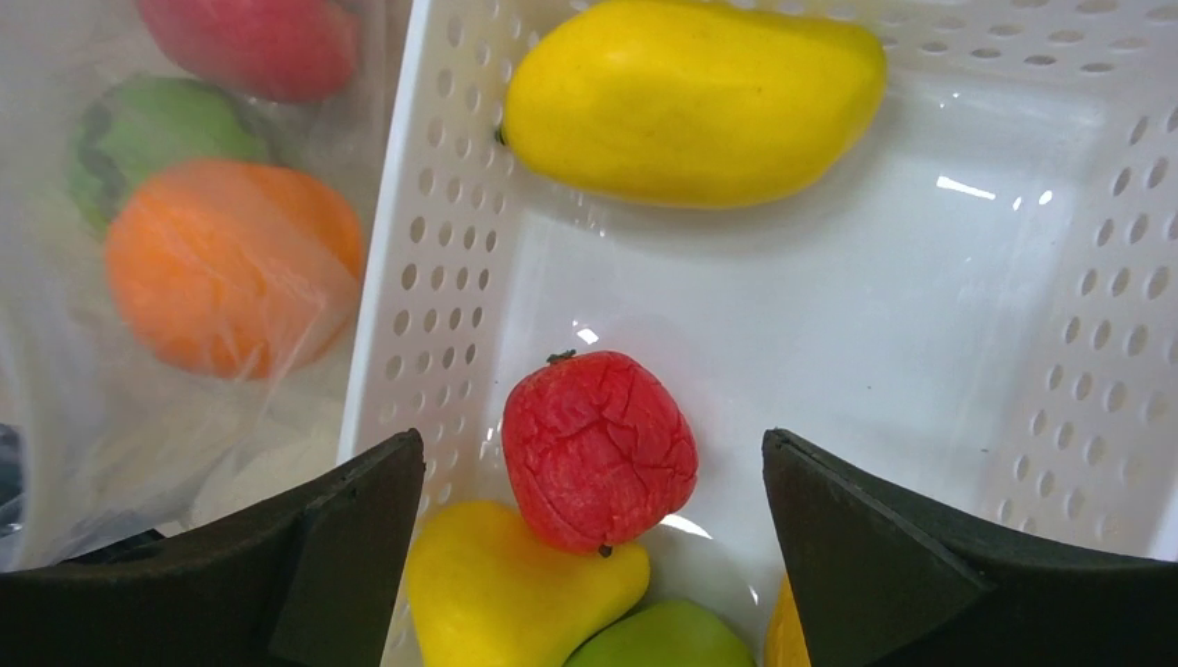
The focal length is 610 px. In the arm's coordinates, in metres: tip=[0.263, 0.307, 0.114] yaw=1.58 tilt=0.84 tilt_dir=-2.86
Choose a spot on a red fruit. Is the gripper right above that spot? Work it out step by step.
Red fruit: at (598, 448)
Going straight down, the gripper lands at: (631, 424)
Error right in the picture ≈ -0.009 m
Error up in the picture ≈ -0.007 m
Picture right, in the arm's axes = (cos(yaw), sin(yaw)) = (cos(1.58), sin(1.58)) = (-0.009, 1.000)
Picture up, in the arm's axes = (-sin(yaw), cos(yaw)) = (-1.000, -0.009)
Move = error right × picture right + error up × picture up = -0.009 × (-0.009, 1.000) + (-0.007) × (-1.000, -0.009) = (0.007, -0.009) m
Goal = tip + move = (0.263, 0.307) + (0.007, -0.009) = (0.270, 0.298) m
Length of the move = √(0.007² + (-0.009)²) = 0.011 m
Lined up (within 0.02 m)? 0.011 < 0.02, so yes
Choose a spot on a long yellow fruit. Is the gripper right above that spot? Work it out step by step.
Long yellow fruit: at (691, 100)
Going straight down, the gripper lands at: (631, 424)
Error right in the picture ≈ 0.019 m
Error up in the picture ≈ 0.096 m
Picture right, in the arm's axes = (cos(yaw), sin(yaw)) = (cos(1.58), sin(1.58)) = (-0.009, 1.000)
Picture up, in the arm's axes = (-sin(yaw), cos(yaw)) = (-1.000, -0.009)
Move = error right × picture right + error up × picture up = 0.019 × (-0.009, 1.000) + 0.096 × (-1.000, -0.009) = (-0.096, 0.018) m
Goal = tip + move = (0.263, 0.307) + (-0.096, 0.018) = (0.167, 0.325) m
Length of the move = √((-0.096)² + 0.018²) = 0.098 m
Lined up (within 0.02 m)? 0.098 ≥ 0.02, so no
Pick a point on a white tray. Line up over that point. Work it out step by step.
White tray: at (974, 306)
Going straight down, the gripper lands at: (631, 424)
Error right in the picture ≈ 0.108 m
Error up in the picture ≈ 0.037 m
Picture right, in the arm's axes = (cos(yaw), sin(yaw)) = (cos(1.58), sin(1.58)) = (-0.009, 1.000)
Picture up, in the arm's axes = (-sin(yaw), cos(yaw)) = (-1.000, -0.009)
Move = error right × picture right + error up × picture up = 0.108 × (-0.009, 1.000) + 0.037 × (-1.000, -0.009) = (-0.038, 0.108) m
Goal = tip + move = (0.263, 0.307) + (-0.038, 0.108) = (0.225, 0.415) m
Length of the move = √((-0.038)² + 0.108²) = 0.114 m
Lined up already (within 0.02 m)? 0.114 ≥ 0.02, so no
